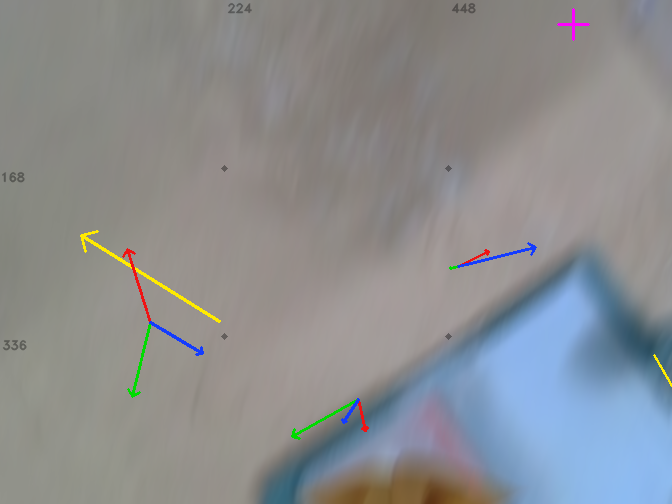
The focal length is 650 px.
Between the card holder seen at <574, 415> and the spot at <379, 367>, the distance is 0.08 metres.
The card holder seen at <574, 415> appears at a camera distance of 0.24 metres.
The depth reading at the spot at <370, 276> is 0.25 metres.
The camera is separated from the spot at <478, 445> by 0.24 metres.
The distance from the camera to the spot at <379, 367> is 0.24 metres.
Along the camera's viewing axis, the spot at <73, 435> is 0.23 metres out.
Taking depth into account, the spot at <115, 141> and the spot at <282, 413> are 0.12 metres apart.
